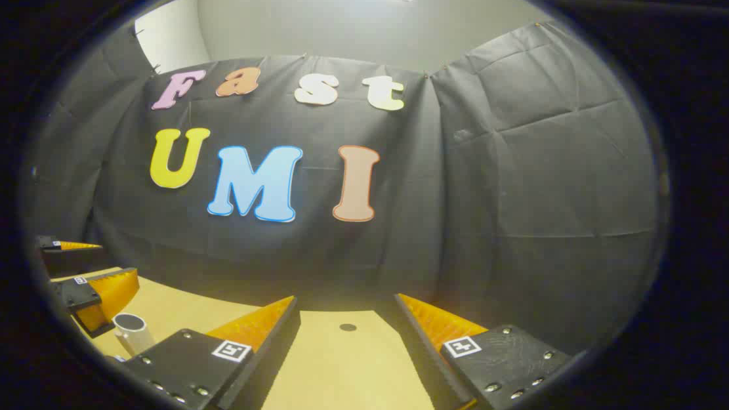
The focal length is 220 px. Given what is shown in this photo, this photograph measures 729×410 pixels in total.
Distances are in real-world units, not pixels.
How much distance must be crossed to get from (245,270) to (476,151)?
960 mm

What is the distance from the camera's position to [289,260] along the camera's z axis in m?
0.672

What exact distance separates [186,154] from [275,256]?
2.164 feet

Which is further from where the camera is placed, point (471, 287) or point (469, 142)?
point (469, 142)

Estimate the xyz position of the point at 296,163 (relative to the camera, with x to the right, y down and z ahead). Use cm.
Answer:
(-24.9, -17.7, 73.4)

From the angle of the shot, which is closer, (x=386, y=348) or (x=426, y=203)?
(x=386, y=348)

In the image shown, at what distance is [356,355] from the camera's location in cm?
37.5

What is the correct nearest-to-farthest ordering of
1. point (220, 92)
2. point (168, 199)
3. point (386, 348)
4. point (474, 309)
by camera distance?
point (386, 348), point (474, 309), point (168, 199), point (220, 92)

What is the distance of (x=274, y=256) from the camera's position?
663mm

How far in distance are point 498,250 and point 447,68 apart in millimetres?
1021

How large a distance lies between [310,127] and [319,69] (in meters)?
0.446

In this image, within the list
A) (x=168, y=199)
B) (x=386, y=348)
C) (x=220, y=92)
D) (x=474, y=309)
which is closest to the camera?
(x=386, y=348)

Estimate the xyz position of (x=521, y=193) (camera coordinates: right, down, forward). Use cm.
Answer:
(45.9, -3.7, 48.6)

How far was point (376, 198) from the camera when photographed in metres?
0.763

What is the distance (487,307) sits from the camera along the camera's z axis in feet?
1.594

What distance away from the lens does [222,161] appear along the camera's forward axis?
689mm

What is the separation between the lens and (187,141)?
2.165 feet

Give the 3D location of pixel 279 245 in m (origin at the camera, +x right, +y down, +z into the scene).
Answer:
(-0.290, 0.158, 0.673)

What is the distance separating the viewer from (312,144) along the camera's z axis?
761 millimetres

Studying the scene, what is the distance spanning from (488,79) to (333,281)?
42.49 inches

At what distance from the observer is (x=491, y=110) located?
59.5 centimetres

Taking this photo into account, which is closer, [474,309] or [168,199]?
[474,309]

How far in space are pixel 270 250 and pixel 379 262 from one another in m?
0.390
